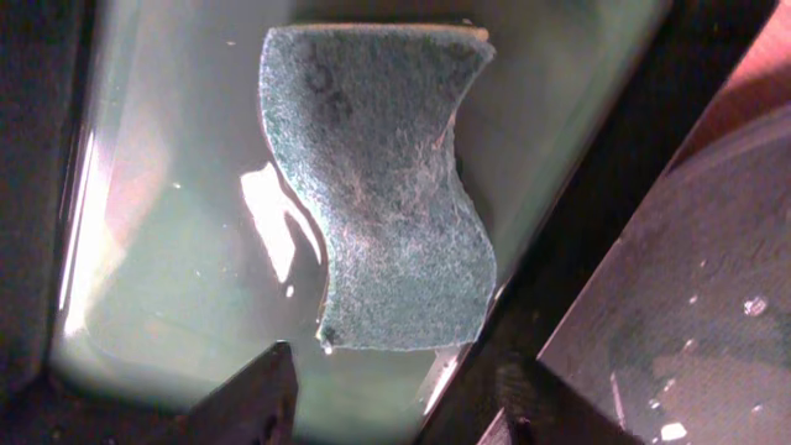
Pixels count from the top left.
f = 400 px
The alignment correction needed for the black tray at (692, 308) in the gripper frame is 15.0 centimeters right and 5.6 centimeters down.
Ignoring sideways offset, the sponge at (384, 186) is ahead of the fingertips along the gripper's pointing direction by 5.3 centimeters.
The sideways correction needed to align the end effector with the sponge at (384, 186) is 0.4 centimeters left.
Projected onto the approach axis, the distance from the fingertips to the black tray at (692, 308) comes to 9.2 centimeters.
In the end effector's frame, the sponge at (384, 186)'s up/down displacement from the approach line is 2.5 centimeters up.
